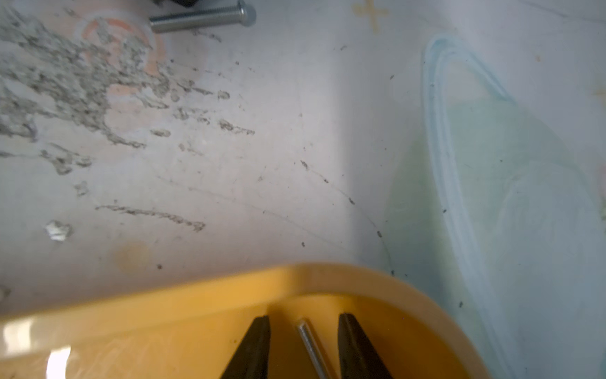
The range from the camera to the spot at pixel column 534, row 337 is 15.4 cm.
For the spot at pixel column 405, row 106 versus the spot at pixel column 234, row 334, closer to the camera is the spot at pixel column 234, row 334.
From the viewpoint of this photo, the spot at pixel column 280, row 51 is 12.5 cm away.
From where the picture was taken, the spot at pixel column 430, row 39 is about 15.9 cm away.
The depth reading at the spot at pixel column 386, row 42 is 14.8 cm.
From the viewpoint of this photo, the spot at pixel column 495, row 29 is 18.0 cm away.
